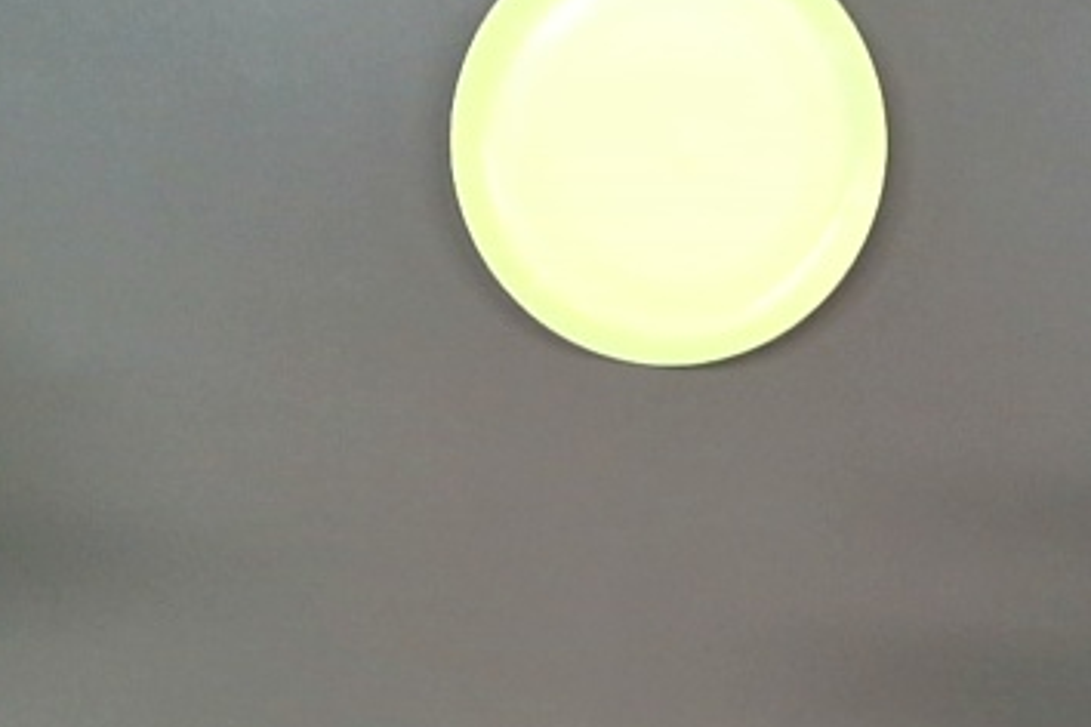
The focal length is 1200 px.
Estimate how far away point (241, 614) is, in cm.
58.2
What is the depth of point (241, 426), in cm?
55.9
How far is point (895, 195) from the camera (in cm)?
52.4
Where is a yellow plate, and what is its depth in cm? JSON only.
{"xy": [667, 115], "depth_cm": 51.4}
